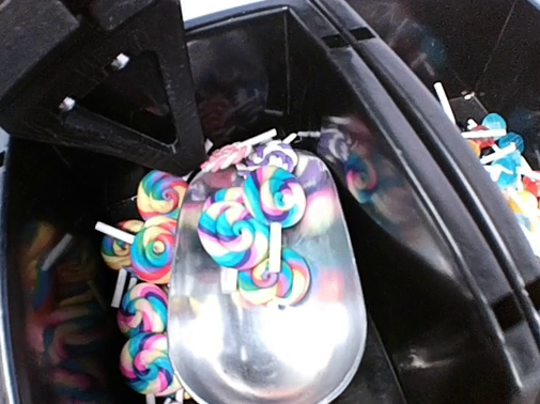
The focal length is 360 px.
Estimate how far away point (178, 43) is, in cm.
9.2
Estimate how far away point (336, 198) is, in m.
0.122
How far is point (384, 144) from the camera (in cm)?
8.9
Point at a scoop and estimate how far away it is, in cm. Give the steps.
Position in the image: (263, 367)
Edges: (169, 352), (364, 314)
Span in pixels = sqrt((364 - 169)^2 + (352 - 314)^2) = 199 px
Real span ≈ 5.7 cm
Depth = focal length * real span / span in pixels = 360 * 5.7 / 199 = 10.3 cm
